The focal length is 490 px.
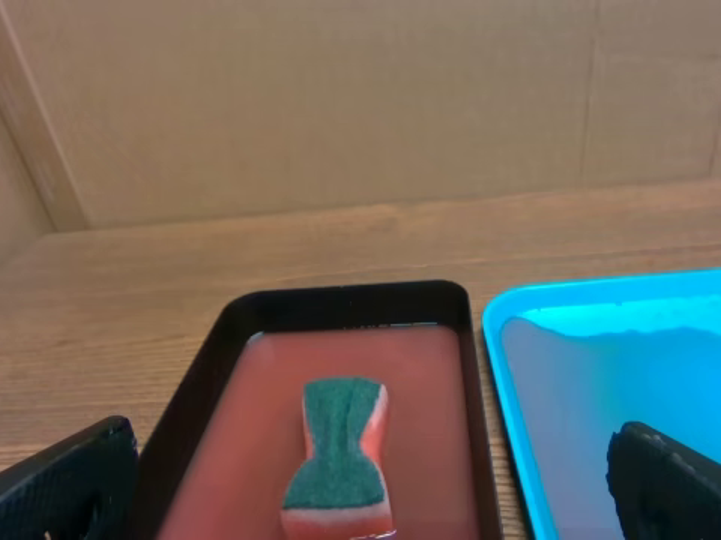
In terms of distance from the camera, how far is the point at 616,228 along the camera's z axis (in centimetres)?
48.6

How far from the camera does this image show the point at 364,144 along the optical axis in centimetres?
60.3

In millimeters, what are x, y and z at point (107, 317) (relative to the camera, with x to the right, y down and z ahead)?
(-247, 46, 483)

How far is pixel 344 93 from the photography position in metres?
0.576

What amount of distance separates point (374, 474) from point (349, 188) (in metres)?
0.439

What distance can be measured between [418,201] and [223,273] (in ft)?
0.837

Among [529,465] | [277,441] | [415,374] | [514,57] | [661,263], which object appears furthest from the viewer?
[514,57]

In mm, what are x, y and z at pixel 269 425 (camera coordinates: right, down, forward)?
(-60, 102, 323)

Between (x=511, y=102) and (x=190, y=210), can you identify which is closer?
(x=511, y=102)

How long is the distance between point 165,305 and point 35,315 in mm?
145

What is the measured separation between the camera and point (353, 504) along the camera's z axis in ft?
0.770

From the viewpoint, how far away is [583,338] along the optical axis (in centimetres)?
35.1

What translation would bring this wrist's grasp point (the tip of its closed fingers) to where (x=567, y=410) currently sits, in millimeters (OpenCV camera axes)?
(126, 53, 202)

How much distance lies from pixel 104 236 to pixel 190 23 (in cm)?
30.3

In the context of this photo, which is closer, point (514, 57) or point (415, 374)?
point (415, 374)

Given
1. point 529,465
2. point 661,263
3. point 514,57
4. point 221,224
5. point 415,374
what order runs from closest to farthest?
point 529,465, point 415,374, point 661,263, point 514,57, point 221,224

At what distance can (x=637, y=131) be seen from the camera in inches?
21.72

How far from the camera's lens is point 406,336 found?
37.9 centimetres

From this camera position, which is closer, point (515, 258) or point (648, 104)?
point (515, 258)

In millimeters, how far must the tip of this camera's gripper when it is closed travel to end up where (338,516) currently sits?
163

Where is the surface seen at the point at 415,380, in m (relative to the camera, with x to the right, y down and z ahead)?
(0.038, 0.077, 0.338)

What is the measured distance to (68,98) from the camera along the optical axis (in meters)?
0.626

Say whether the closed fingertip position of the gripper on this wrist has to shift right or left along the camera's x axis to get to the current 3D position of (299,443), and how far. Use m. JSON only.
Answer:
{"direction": "left", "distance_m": 0.040}

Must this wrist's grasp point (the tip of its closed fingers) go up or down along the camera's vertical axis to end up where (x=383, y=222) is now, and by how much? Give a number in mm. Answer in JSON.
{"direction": "up", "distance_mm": 90}

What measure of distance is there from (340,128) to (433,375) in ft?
1.195

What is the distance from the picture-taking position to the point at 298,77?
57.5 cm

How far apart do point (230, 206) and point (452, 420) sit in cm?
46.9
